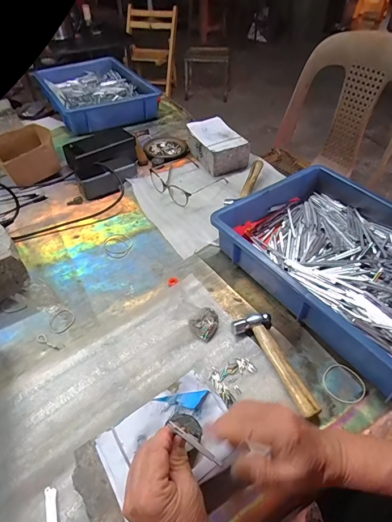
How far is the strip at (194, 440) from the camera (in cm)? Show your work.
Opposite edges: (167, 422), (222, 464)
True span ≈ 6.2 cm
Apparent span = √((222 - 167)² + (464 - 422)²) = 69 px
Focal length ≈ 330 px
Depth = focal length · true span / apparent span = 330 · 6.2 / 69 = 29.7 cm
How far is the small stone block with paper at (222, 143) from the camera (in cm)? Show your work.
Opposite edges: (188, 146), (250, 146)
True span ≈ 15.4 cm
Apparent span = 250 - 188 = 62 px
Depth = focal length · true span / apparent span = 330 · 15.4 / 62 = 82.0 cm
